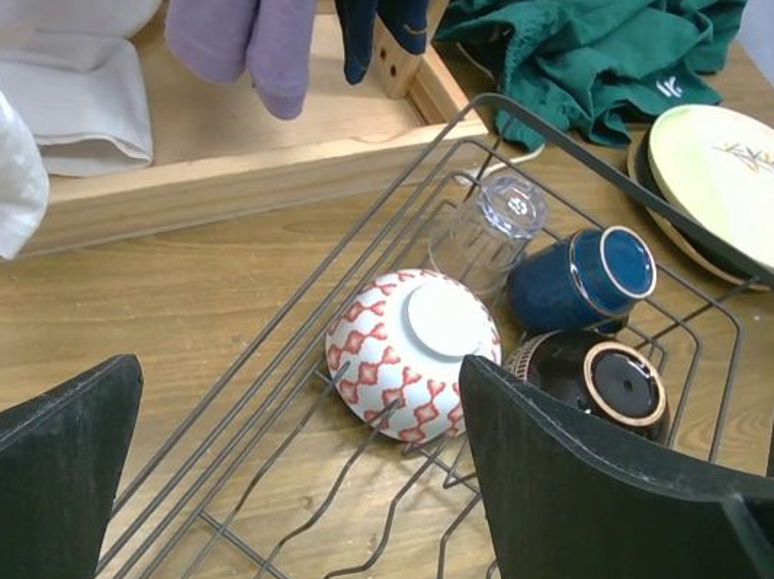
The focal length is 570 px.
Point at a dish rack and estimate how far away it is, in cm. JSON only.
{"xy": [237, 539], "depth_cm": 31.3}
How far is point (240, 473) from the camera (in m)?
0.34
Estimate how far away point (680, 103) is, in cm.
64.5
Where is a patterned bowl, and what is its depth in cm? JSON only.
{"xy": [398, 346], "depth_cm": 32.6}
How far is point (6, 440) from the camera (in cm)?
9.0
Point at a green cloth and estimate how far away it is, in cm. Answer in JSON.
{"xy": [596, 34], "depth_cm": 55.1}
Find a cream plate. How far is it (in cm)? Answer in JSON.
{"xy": [718, 160], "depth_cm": 53.2}
